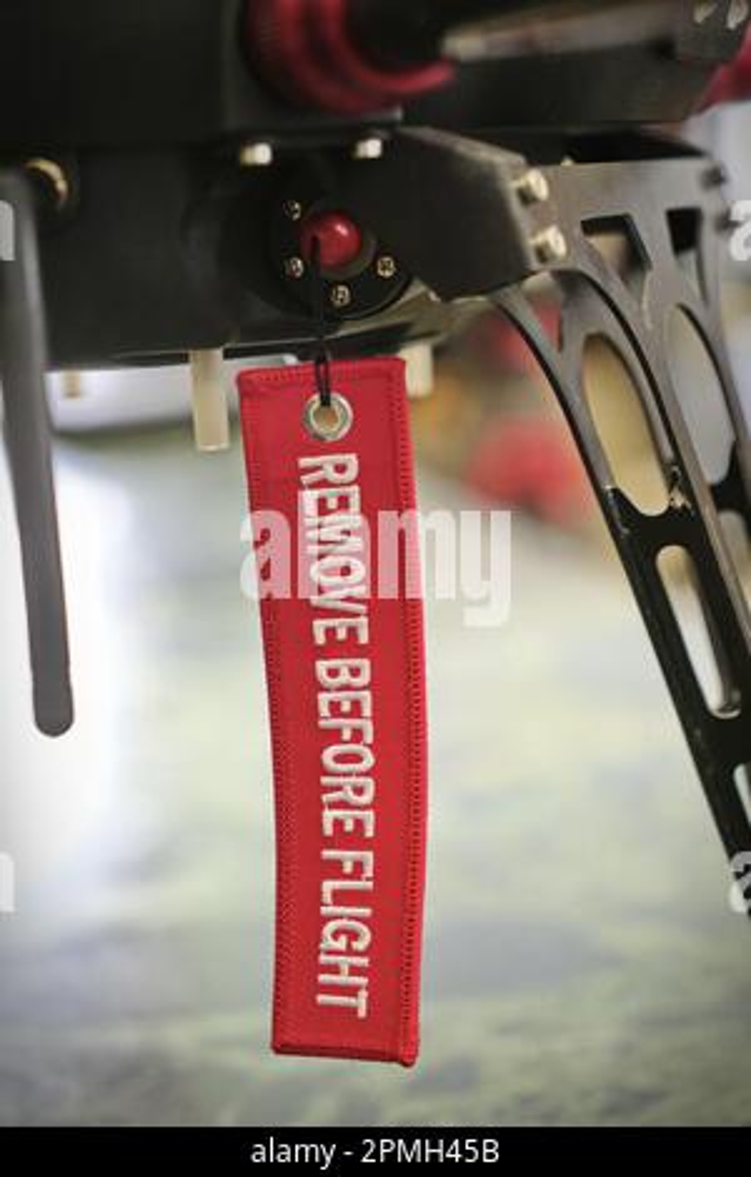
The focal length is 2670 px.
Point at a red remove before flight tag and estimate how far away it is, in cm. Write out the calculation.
Location: (341, 704)
Opposite edges: (331, 369), (356, 1055)
Size in pixels = sqrt((356 - 331)**2 + (1055 - 369)**2) = 686 px
Physical size ~ 12.8 cm
Distance from the camera = focal length * physical size / size in pixels = 2670 * 12.8 / 686 = 49.8 cm
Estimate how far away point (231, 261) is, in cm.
48.0
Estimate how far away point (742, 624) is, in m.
0.532
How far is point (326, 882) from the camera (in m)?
0.504
